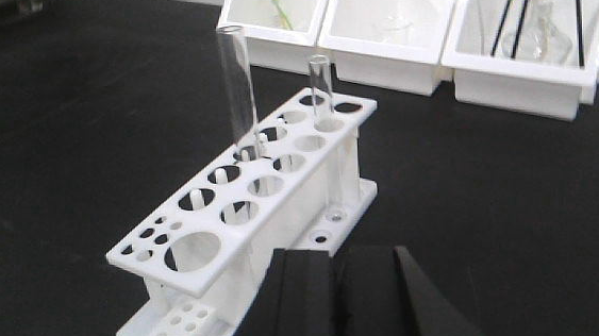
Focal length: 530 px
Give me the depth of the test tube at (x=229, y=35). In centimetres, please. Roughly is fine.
That's 33 cm.
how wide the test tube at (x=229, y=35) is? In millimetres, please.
It's about 17 mm across.
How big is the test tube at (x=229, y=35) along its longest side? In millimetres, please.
That's around 92 mm.
